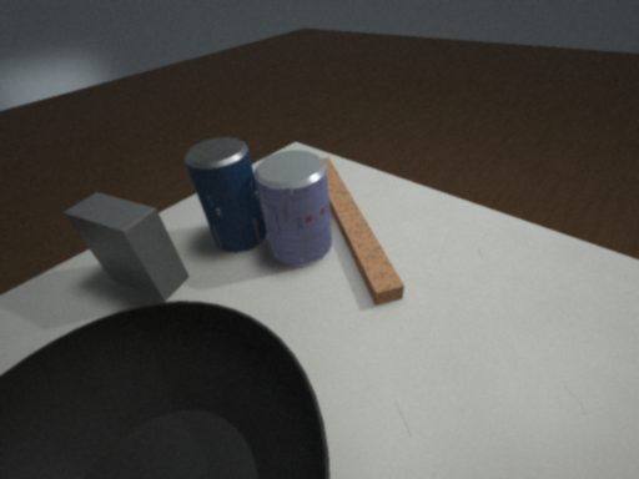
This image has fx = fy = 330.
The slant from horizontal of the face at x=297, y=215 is 90 deg.
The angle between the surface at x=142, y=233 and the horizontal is 90 deg.
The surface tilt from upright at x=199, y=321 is 16 deg.
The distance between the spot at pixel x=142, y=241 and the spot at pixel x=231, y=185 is 10.0 centimeters.
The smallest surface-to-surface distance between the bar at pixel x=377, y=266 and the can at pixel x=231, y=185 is 9.0 centimeters.
